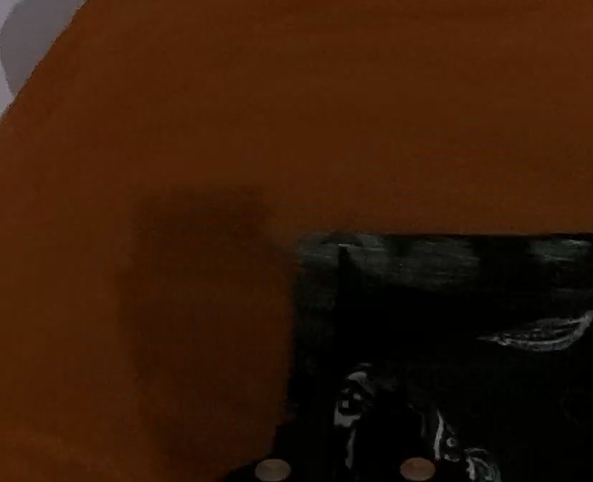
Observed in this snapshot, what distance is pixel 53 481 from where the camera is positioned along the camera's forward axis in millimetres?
304

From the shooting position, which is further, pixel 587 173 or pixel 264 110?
pixel 264 110

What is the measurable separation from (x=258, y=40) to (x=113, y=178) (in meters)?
0.176

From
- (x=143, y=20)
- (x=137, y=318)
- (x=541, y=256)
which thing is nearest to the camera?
(x=541, y=256)

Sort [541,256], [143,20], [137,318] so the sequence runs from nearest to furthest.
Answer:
[541,256], [137,318], [143,20]

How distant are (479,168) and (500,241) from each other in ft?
0.169

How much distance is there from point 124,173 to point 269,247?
0.167m

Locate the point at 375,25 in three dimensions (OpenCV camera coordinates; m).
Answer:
(0.060, -0.174, 0.322)

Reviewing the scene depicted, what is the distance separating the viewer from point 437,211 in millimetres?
261

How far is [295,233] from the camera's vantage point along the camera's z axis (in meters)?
0.290

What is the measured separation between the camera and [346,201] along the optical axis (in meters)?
0.285

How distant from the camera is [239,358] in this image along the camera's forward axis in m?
0.278

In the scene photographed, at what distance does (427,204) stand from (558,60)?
0.154 meters

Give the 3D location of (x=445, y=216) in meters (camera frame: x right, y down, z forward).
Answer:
(0.091, -0.016, 0.258)

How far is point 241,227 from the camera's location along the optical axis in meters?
0.308

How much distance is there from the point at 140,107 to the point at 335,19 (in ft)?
0.638

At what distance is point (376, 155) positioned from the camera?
28.8 centimetres

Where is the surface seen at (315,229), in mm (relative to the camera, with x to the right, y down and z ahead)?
(12, -7, 286)

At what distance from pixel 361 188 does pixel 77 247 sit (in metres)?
0.257

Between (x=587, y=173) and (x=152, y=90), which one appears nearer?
(x=587, y=173)

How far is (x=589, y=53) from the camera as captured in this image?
253mm

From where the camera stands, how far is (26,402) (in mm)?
339

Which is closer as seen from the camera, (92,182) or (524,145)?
(524,145)
